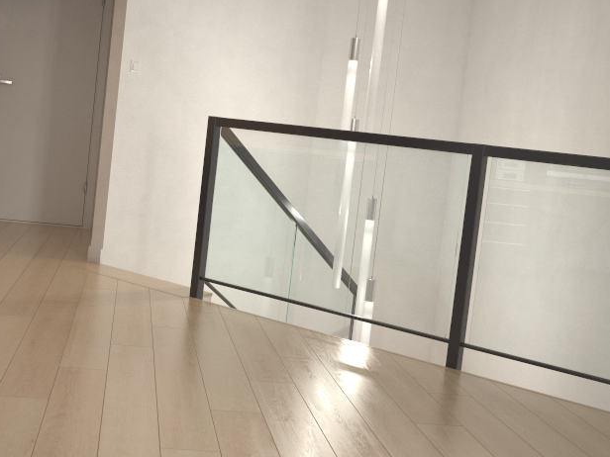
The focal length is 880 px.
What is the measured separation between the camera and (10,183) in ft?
22.5

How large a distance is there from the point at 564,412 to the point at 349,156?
1.52 metres

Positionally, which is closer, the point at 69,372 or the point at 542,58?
the point at 69,372

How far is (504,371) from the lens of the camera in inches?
247

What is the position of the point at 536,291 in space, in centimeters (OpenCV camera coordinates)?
(97, 26, 379)

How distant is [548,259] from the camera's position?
12.3ft

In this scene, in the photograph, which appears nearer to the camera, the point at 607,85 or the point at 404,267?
the point at 404,267

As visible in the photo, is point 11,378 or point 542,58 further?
point 542,58

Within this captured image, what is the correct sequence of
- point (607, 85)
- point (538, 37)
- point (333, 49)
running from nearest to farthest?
1. point (607, 85)
2. point (538, 37)
3. point (333, 49)

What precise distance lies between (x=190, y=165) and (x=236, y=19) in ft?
3.67

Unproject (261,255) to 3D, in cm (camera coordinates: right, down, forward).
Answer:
(-23, 14, 459)

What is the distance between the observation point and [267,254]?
4568mm

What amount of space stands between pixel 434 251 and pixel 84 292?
186cm

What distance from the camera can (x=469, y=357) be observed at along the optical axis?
6.87 metres

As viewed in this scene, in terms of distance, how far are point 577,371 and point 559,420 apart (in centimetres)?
37

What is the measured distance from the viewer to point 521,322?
3.83 m

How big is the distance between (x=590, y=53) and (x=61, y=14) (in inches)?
155

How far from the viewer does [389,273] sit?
4175 millimetres

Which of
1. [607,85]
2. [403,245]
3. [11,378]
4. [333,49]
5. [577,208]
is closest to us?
[11,378]

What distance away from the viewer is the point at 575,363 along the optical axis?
146 inches

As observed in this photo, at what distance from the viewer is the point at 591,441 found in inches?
126

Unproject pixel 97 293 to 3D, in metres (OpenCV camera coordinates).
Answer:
(-1.10, 0.35, 4.63)

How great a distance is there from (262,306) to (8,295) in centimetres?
163
